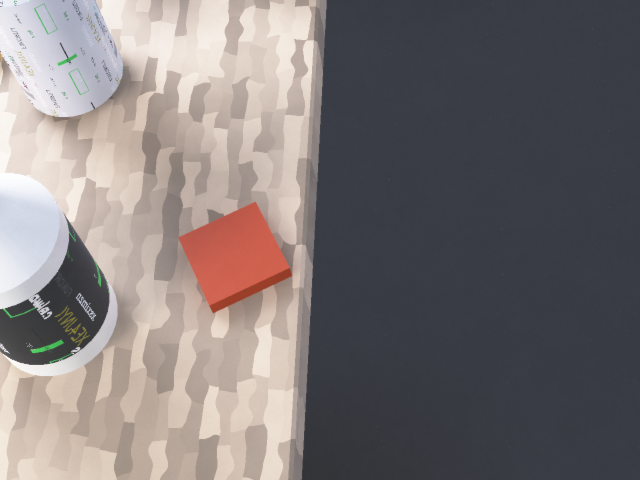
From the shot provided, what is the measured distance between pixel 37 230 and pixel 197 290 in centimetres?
11.5

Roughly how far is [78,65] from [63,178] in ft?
0.217

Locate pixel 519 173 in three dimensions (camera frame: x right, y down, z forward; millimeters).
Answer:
(272, -91, 1547)

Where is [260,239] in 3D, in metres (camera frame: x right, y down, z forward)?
(-0.032, 0.000, 0.605)

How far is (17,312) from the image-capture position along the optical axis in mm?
529

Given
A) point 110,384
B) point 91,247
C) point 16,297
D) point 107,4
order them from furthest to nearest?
point 107,4
point 91,247
point 110,384
point 16,297

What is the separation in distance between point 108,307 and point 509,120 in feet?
3.568

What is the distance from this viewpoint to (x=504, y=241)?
4.918 feet

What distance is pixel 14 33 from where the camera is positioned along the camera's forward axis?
23.68 inches

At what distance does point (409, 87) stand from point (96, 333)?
111.9cm

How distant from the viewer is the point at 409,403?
1.407 metres

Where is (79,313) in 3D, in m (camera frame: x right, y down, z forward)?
(-0.119, 0.036, 0.561)

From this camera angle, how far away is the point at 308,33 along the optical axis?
2.235 ft

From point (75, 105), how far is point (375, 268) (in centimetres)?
88.1

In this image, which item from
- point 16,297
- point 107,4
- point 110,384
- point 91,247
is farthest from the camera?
point 107,4

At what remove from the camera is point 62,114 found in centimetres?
66.5

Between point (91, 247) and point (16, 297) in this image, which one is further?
point (91, 247)

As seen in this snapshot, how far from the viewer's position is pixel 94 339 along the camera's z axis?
0.585 meters

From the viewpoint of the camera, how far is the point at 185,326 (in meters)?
0.596

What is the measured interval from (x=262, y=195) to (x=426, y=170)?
0.959 meters

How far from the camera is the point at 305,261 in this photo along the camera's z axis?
60.9cm

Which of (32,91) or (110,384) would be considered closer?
(110,384)
